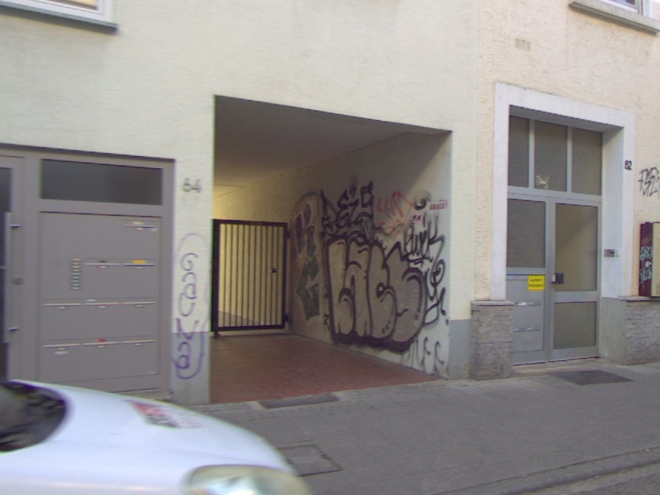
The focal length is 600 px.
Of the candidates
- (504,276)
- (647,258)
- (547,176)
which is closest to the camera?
(504,276)

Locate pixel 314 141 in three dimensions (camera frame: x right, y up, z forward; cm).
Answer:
(-20, 149, 890)

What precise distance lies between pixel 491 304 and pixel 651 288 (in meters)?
2.86

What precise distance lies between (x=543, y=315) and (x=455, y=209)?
221cm

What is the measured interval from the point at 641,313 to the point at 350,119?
16.7ft

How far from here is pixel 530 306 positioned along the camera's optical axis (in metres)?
7.89

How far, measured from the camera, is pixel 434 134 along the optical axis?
23.8ft

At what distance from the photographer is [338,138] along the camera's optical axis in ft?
28.1

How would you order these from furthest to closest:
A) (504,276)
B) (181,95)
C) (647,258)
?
(647,258) → (504,276) → (181,95)

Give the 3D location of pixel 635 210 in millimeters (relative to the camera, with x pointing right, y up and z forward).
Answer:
(4480, 528, 8434)

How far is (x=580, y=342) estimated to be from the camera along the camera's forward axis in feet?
27.5

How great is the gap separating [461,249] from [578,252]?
2.94 m

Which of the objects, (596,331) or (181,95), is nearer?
(181,95)

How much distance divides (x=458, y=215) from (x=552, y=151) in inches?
135

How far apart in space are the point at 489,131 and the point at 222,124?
340 centimetres

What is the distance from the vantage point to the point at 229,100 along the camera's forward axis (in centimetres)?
600

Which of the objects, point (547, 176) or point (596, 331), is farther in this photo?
point (547, 176)

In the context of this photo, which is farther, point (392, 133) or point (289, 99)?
point (392, 133)

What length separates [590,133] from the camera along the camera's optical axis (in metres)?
8.67

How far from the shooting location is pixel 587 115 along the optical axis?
7940 millimetres

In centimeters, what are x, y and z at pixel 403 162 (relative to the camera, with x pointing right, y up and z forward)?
(97, 107, 783)

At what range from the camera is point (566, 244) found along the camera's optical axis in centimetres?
917

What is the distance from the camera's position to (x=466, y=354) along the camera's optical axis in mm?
7088
